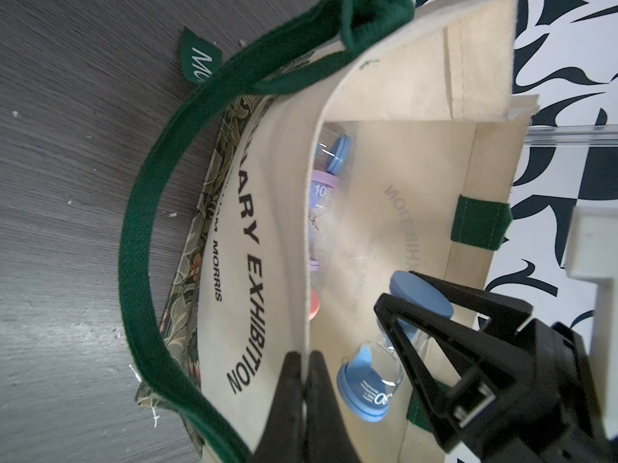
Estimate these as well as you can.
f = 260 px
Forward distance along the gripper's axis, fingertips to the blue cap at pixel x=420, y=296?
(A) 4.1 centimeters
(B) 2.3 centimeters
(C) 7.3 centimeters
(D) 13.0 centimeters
C
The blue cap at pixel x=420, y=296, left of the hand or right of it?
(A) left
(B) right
B
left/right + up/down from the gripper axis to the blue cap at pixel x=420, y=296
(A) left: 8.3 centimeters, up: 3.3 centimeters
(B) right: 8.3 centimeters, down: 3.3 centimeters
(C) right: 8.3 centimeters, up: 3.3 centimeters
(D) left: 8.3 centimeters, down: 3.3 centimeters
B
